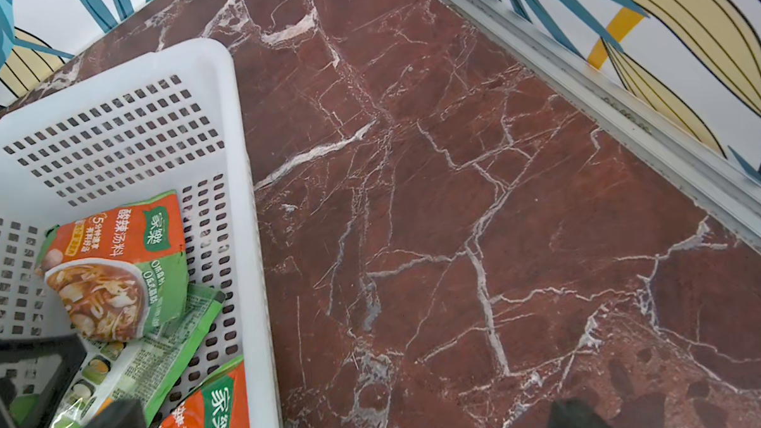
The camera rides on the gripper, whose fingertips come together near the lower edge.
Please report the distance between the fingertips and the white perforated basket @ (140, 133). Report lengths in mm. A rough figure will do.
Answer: 330
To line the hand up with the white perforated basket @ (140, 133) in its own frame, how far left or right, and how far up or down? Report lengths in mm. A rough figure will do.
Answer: 175 to the left, then 42 down
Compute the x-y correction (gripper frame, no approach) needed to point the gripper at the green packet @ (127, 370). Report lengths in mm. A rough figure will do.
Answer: 164 to the left, then 177 down
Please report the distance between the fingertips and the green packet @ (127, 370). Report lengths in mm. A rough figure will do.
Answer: 292
